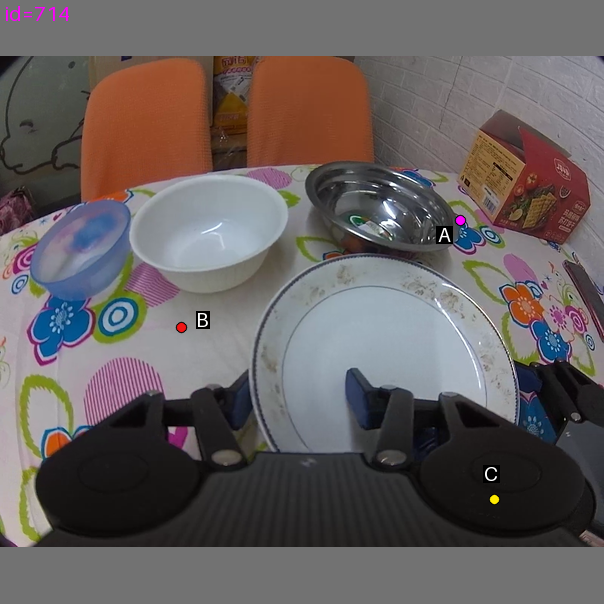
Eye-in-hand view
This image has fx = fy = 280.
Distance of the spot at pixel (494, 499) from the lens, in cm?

3.8 cm

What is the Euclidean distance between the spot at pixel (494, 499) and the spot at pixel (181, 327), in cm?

19.0 cm

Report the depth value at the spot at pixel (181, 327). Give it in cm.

17.7 cm

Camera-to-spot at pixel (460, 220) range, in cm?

31.9 cm

